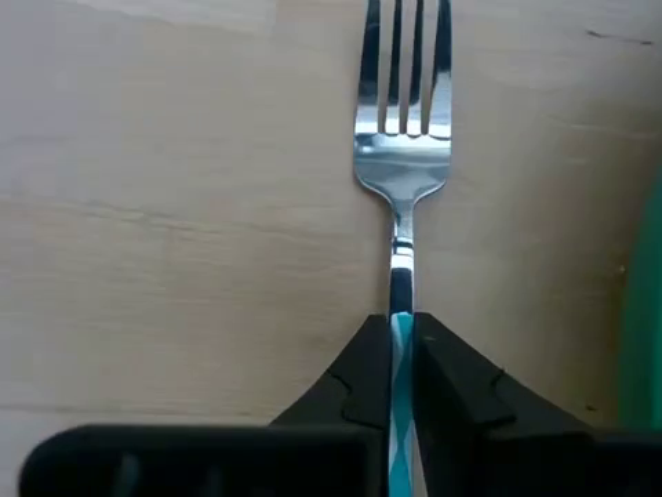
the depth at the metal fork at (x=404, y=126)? I'd estimate 11.0 cm.
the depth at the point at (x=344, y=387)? I'd estimate 6.6 cm.
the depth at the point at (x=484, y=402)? I'd estimate 6.1 cm.
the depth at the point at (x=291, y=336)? I'd estimate 10.6 cm.
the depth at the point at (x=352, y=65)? I'd estimate 11.1 cm.
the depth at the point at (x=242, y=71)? I'd estimate 10.9 cm.
